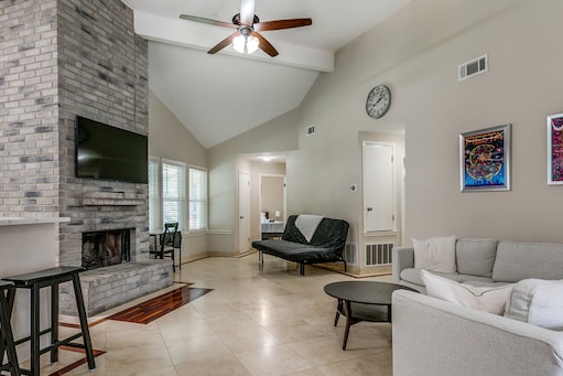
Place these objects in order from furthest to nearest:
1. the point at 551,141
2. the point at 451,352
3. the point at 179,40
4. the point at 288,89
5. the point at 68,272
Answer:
the point at 288,89, the point at 179,40, the point at 551,141, the point at 68,272, the point at 451,352

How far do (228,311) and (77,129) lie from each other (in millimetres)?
2660

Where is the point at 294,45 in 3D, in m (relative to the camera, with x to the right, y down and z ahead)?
(0.20, -2.35, 5.86)

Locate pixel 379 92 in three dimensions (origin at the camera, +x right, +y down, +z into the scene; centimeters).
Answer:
(145, -142, 533)

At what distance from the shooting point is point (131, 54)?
473 centimetres

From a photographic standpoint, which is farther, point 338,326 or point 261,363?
point 338,326

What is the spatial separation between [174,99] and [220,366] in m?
5.26

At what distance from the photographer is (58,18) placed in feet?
11.9

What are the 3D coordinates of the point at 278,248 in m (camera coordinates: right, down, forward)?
(-0.07, 1.06, 5.91)

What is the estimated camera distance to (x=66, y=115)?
366cm

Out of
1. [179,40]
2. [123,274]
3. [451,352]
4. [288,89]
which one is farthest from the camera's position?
[288,89]

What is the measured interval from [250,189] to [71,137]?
537 cm

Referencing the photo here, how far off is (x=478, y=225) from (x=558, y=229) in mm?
745

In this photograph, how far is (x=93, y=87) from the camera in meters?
4.06

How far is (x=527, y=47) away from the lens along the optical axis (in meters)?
3.50

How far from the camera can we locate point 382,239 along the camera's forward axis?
5942 mm

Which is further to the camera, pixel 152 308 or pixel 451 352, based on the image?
pixel 152 308

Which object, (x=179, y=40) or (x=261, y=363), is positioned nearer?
(x=261, y=363)

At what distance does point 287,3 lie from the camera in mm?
4695

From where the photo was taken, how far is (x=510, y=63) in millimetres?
3644

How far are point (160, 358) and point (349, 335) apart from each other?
5.46 ft

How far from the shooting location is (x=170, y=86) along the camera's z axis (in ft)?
20.2

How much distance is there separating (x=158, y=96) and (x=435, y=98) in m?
4.57
